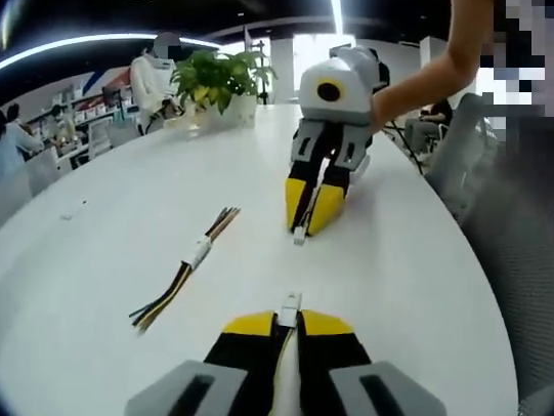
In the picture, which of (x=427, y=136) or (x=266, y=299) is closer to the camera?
(x=266, y=299)

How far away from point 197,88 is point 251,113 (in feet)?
0.698

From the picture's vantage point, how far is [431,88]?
23.7 centimetres

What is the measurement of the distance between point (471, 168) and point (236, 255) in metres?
0.325

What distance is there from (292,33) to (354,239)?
584.2cm

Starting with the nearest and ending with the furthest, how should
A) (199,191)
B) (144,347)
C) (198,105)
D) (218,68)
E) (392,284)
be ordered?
(144,347) < (392,284) < (199,191) < (218,68) < (198,105)

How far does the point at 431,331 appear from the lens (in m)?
0.095

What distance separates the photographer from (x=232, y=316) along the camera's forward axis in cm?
12.6

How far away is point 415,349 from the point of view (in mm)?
88

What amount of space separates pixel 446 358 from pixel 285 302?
0.380ft

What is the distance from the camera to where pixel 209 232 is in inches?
7.72

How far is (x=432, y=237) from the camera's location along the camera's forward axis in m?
0.173

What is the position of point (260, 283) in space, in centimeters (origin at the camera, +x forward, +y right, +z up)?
(15.0, -1.2, -5.4)

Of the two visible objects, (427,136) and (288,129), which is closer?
(288,129)

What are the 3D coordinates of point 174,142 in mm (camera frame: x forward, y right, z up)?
(638, -342, 214)

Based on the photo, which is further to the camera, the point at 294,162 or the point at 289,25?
the point at 289,25

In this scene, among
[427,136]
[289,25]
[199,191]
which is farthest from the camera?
[289,25]

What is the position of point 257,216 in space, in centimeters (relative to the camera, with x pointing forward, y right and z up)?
(22.6, -2.0, -0.9)

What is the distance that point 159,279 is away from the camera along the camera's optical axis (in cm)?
15.3

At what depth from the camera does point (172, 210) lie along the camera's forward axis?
248 millimetres

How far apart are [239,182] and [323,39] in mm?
5592

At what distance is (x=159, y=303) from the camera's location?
13.1 centimetres

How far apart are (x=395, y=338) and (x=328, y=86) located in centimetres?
20.9
